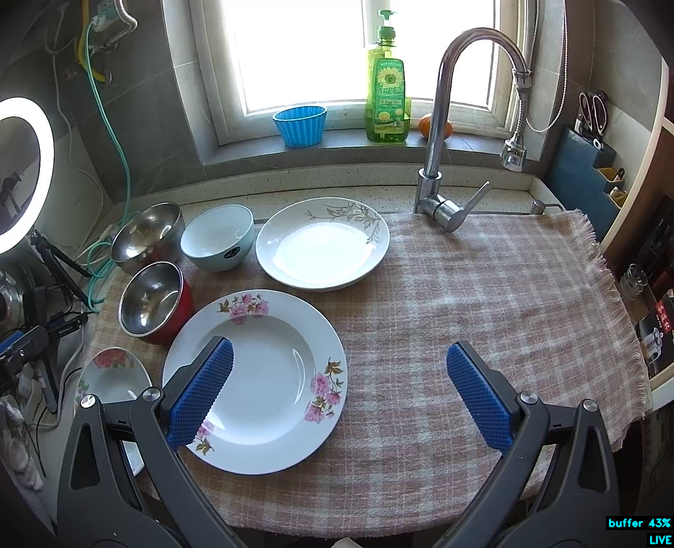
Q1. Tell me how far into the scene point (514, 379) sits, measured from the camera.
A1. Estimated at 22.8 cm.

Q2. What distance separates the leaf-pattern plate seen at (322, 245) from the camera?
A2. Roughly 37.4 cm from the viewpoint.

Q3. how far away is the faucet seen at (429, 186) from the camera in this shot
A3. It's about 36.8 cm away.

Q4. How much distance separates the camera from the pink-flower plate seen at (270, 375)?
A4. The pink-flower plate seen at (270, 375) sits about 24.7 cm away.

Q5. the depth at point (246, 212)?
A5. It's 35.0 cm away.

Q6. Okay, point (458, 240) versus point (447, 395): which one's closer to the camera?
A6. Point (447, 395) is closer.

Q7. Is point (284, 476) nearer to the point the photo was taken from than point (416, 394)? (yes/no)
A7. Yes.

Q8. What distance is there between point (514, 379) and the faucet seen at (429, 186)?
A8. Somewhere around 29.5 cm.

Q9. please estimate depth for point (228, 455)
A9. That's 17.8 cm.

